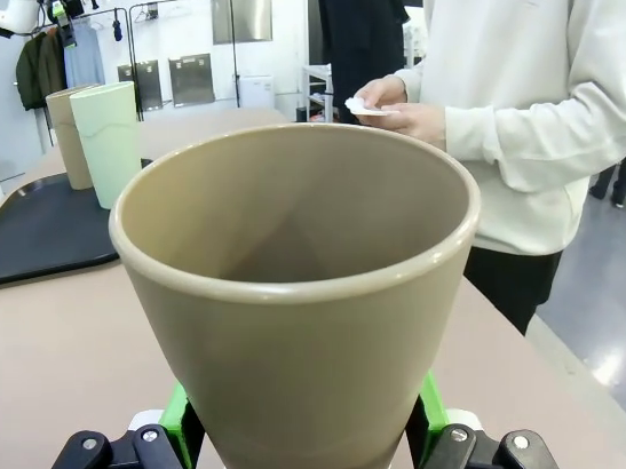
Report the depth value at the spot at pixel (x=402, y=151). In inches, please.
4.2 inches.

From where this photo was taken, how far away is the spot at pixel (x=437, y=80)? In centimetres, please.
62.9 centimetres.

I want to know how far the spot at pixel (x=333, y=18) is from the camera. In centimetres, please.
220.4 centimetres.

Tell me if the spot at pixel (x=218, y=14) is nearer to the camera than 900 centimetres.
Yes.

